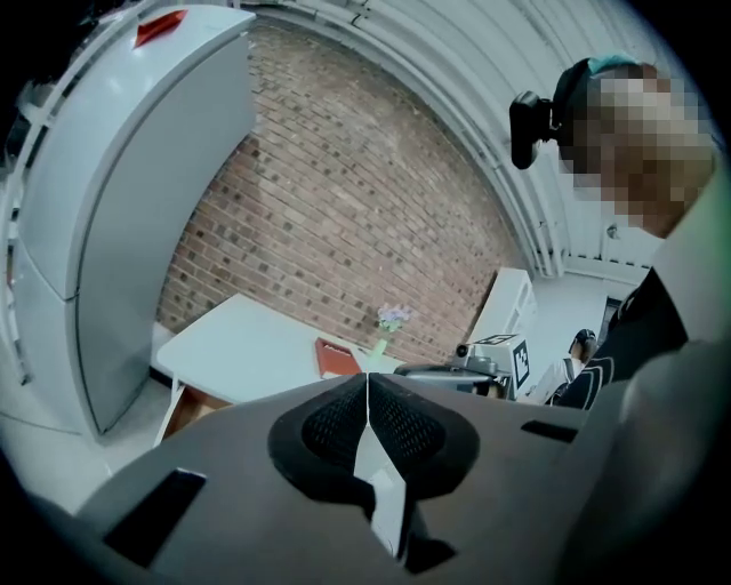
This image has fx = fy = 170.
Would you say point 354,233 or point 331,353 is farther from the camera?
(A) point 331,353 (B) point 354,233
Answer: B
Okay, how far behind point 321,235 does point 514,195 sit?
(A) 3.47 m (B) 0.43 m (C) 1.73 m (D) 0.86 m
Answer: B
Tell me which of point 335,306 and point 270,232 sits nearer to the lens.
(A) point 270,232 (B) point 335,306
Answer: A
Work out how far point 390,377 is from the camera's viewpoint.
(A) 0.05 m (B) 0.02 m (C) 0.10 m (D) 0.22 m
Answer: C
